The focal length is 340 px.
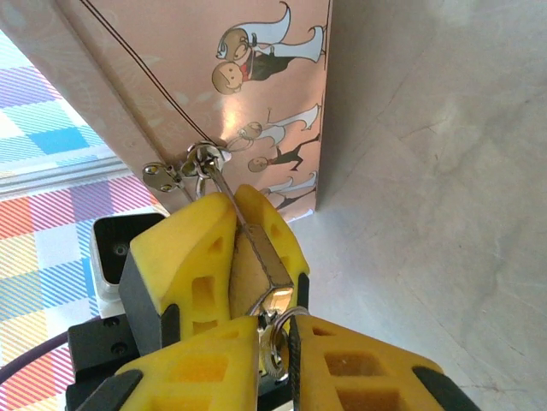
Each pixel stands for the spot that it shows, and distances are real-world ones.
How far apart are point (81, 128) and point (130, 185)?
19.3cm

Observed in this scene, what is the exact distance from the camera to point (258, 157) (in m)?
0.154

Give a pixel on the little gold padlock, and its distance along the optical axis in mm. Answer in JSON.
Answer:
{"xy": [256, 272], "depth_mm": 99}

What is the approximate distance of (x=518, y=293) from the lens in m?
0.106

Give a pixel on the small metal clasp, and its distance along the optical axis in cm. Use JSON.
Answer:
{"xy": [172, 173], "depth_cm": 13.1}

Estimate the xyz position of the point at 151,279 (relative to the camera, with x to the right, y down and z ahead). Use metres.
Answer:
(-0.036, 0.022, 0.103)

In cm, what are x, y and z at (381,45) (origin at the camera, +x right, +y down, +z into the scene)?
(4.7, -6.7, 14.0)

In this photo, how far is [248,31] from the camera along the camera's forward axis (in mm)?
105

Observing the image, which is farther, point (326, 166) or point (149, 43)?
point (326, 166)

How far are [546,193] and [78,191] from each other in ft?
2.885

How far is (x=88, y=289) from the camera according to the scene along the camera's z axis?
73.9cm

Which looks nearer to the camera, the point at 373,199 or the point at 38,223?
the point at 373,199

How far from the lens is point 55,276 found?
0.734 m

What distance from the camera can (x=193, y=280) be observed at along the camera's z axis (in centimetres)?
10.2

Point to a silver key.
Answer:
(273, 349)

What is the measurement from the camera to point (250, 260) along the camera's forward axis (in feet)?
0.335

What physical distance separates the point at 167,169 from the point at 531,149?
0.117 meters

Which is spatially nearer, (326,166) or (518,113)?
(518,113)

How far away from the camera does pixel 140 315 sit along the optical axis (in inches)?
4.45

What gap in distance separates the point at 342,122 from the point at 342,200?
4.9cm
